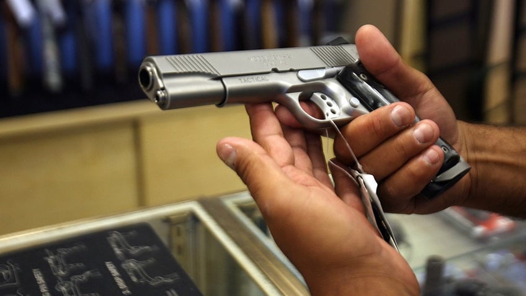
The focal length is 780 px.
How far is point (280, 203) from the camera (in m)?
0.462
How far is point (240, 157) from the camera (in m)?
0.490
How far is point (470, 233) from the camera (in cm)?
60.4
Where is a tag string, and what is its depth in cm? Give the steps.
Position in the image: (348, 146)
Edges: (330, 118), (363, 172)
Apparent size = sqrt((363 - 330)^2 + (172 - 118)^2) = 63 px
Actual size ≈ 4.4 cm
Distance = focal length * actual size / apparent size = 780 * 4.4 / 63 = 54.5 cm
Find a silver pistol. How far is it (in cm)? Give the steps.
Position in the image: (282, 88)
Edges: (146, 58), (468, 165)
Apparent size = sqrt((468 - 146)^2 + (165 - 58)^2) = 339 px
Actual size ≈ 22.8 cm
Distance = focal length * actual size / apparent size = 780 * 22.8 / 339 = 52.5 cm
